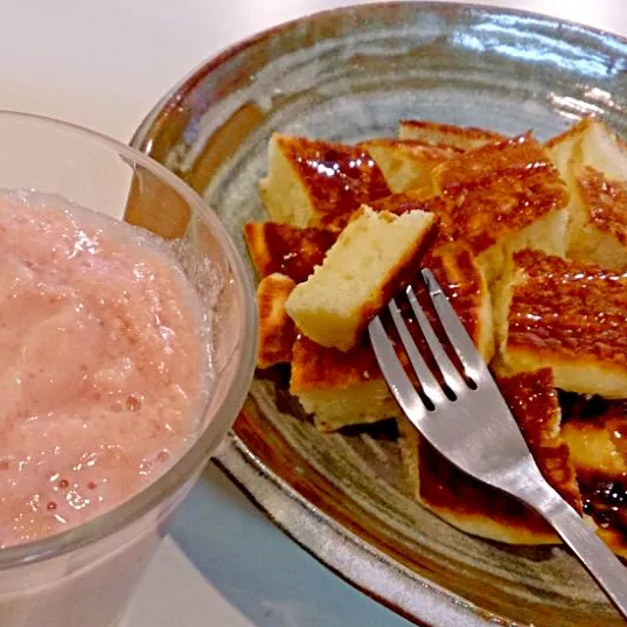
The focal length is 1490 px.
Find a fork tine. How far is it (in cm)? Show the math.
Location: (454, 329)
Edges: (423, 270), (479, 378)
Size in the image = sqrt((479 - 423)^2 + (378 - 270)^2) = 122 px
Real size ≈ 2.3 cm
Depth = focal length * real size / size in the image = 1490 * 2.3 / 122 = 28.1 cm
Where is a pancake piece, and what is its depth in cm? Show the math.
Location: (480, 496)
Edges: (433, 513), (557, 426)
Size in the image = sqrt((557 - 433)^2 + (513 - 426)^2) = 151 px
Real size ≈ 2.7 cm
Depth = focal length * real size / size in the image = 1490 * 2.7 / 151 = 26.6 cm
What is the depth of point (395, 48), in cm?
34.6
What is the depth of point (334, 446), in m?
0.274
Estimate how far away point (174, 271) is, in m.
0.248
